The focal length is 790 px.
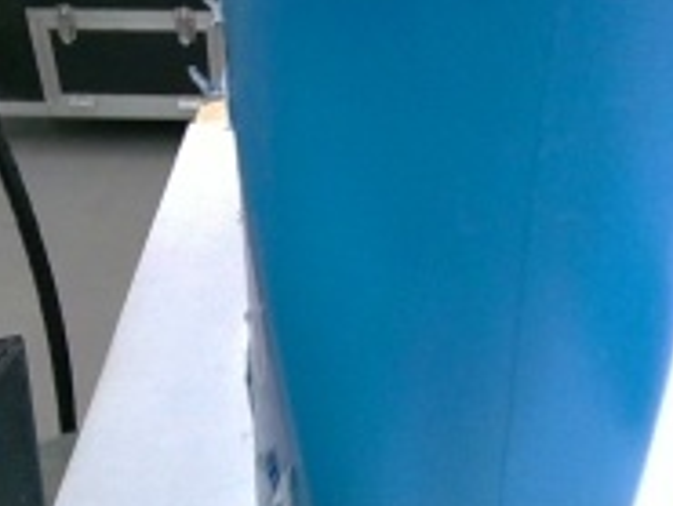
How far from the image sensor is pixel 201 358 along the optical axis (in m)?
0.311

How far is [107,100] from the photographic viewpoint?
1.976 m

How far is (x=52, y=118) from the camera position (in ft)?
7.197

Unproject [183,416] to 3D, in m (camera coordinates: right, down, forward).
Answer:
(-0.055, 0.060, 0.283)

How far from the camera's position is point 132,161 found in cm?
196.4

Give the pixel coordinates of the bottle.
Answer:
(467, 300)

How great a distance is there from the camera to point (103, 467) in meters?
0.262

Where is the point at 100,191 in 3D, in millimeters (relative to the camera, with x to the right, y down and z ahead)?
(-538, -138, 1830)

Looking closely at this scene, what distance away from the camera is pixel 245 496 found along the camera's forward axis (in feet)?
0.826

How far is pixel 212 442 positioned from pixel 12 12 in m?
1.861

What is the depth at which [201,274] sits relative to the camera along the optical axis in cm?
36.1

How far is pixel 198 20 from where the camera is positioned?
1.856 meters
